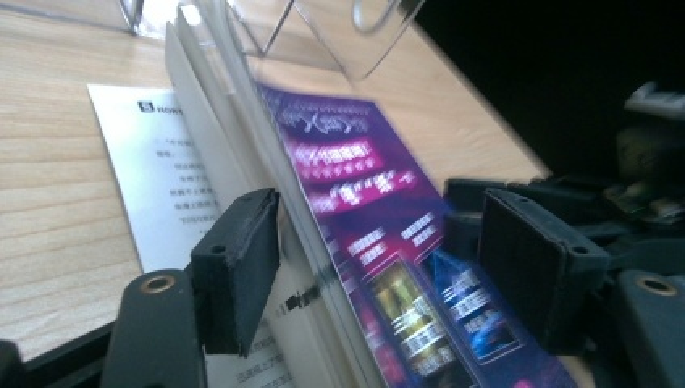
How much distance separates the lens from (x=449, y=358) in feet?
0.51

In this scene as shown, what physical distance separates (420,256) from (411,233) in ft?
0.05

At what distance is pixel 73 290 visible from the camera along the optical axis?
10.6 cm

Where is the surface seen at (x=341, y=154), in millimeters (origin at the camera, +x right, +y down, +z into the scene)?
(-1, -23, 206)

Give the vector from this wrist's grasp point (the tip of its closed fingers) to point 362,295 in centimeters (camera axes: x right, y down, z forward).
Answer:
(-0.1, 3.6, 3.7)

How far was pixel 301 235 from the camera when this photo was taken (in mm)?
100

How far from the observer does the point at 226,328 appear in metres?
0.07

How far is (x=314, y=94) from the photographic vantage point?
232 millimetres

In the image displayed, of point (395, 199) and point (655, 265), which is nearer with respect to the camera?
point (655, 265)

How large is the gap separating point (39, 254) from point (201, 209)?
0.170 ft

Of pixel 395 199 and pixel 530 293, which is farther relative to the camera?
pixel 395 199

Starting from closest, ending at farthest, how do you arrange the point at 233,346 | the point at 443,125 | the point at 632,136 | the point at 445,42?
1. the point at 233,346
2. the point at 632,136
3. the point at 443,125
4. the point at 445,42

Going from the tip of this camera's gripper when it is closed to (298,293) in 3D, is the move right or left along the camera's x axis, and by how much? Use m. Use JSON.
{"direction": "left", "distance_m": 0.022}

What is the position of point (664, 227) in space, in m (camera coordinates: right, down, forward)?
(0.149, 0.015, 0.161)

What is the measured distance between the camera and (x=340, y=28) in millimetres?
357

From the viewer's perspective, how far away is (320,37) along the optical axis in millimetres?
315

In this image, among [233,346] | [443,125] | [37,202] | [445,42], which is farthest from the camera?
[445,42]

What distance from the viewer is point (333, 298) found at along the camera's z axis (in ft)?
0.33

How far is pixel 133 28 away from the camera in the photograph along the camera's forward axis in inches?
7.44

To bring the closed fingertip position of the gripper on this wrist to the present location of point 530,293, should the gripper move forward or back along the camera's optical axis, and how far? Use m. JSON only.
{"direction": "back", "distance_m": 0.035}

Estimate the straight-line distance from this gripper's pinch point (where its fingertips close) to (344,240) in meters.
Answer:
0.05

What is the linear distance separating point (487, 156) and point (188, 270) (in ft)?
1.16

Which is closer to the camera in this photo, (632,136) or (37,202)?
(37,202)

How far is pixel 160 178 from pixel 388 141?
153 millimetres

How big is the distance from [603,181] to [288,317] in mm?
213

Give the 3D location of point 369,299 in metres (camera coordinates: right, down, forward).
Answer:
(0.011, 0.045, 0.151)

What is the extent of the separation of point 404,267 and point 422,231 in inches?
1.33
